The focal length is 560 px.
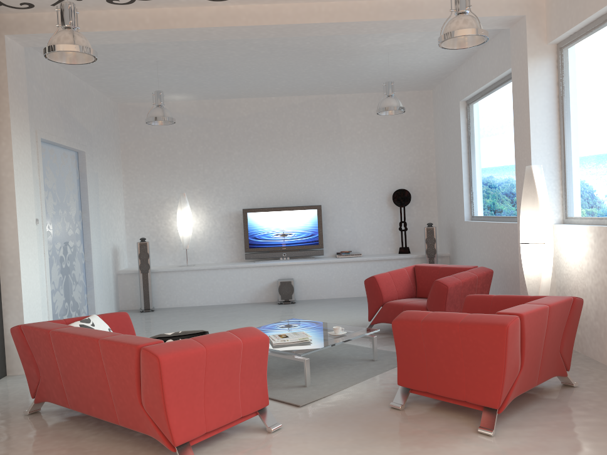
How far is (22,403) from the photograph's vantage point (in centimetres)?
458

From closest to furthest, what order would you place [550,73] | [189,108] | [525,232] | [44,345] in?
[44,345]
[525,232]
[550,73]
[189,108]

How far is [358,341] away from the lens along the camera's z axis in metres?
6.12

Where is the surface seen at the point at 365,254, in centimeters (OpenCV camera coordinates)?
(110, 49, 987)

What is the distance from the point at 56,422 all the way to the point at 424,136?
25.0ft

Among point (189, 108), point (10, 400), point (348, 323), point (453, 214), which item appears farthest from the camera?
point (189, 108)

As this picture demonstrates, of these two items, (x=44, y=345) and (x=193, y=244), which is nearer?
(x=44, y=345)

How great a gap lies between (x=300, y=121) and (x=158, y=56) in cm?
330

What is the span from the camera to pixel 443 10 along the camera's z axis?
18.1 feet

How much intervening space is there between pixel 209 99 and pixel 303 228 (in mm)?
2767

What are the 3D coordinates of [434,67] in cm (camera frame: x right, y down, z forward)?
(194, -237, 826)

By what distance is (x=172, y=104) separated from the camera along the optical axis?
31.8ft

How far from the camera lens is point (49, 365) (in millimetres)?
3907

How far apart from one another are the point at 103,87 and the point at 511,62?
5834mm

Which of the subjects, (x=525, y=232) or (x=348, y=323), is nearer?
(x=525, y=232)

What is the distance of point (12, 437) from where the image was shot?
3.84m

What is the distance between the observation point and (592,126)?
5022 millimetres

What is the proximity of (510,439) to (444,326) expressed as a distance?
0.78 m

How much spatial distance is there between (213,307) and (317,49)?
4343 mm

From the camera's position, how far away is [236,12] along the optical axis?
17.9ft

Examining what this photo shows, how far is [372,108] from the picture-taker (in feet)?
32.2

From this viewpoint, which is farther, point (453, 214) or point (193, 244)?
point (193, 244)

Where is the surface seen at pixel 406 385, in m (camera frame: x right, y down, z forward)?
(0.75, 1.15, 4.03)
